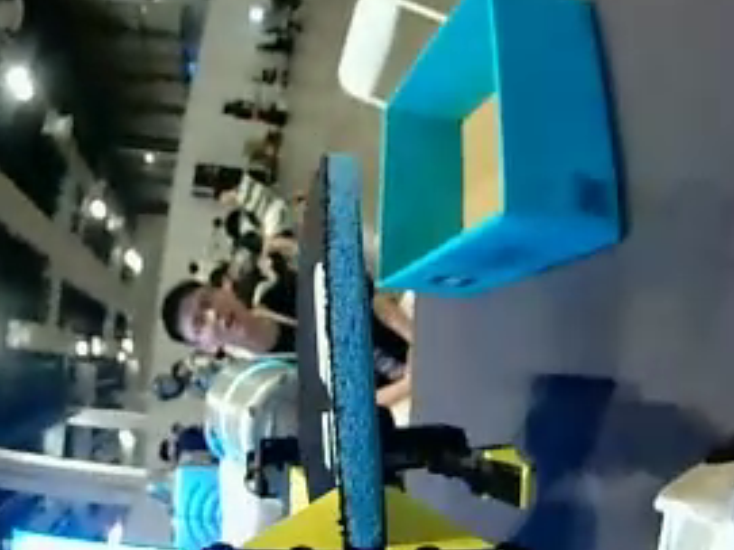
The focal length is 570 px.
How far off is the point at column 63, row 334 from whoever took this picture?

Around 677.8 cm.

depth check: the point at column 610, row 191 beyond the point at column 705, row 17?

Yep

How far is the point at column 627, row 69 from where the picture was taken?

Depth: 52.8 cm.

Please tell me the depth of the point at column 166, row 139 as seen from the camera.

The depth is 754.9 cm.

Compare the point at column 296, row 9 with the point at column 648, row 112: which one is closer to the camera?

The point at column 648, row 112, I think.

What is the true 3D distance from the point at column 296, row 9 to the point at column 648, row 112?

Approximately 742.1 cm.

